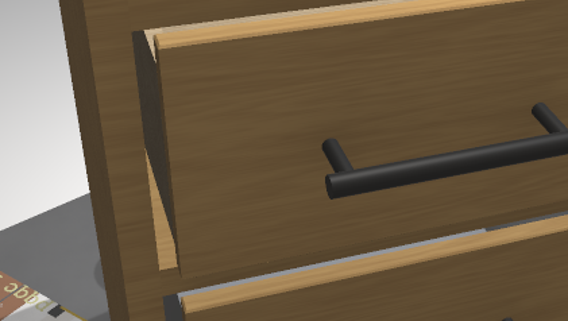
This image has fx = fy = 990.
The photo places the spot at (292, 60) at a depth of 42 cm.
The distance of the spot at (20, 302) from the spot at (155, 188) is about 37 cm.
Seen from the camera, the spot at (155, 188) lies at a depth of 54 cm.
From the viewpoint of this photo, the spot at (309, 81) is 43 cm away.
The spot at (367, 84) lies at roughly 44 cm from the camera.
